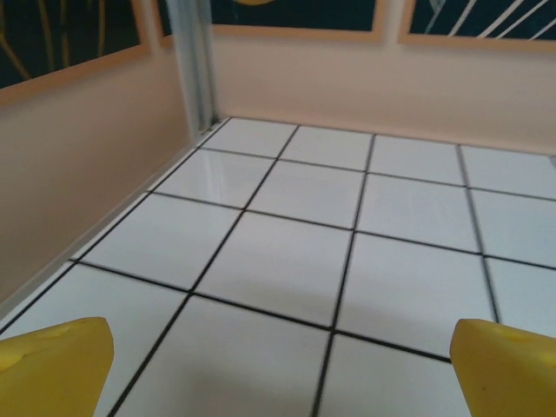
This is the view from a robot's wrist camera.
Q1. Camera-to-point at <36, 106> range (meters)?
A1. 0.278

Q2. What's the camera depth reading for the point at <186, 94> (meters)?
A2. 0.486

Q3. If you measured from the camera, how much farther would the point at <178, 168> be than the point at <300, 328> (meters)?
A3. 0.163

Q4. How far back from the lens is the point at <361, 347> (meters)?
A4. 0.204

Q5. Where along the depth axis is the point at <396, 47>, counting from the camera (meters)?
A5. 0.413

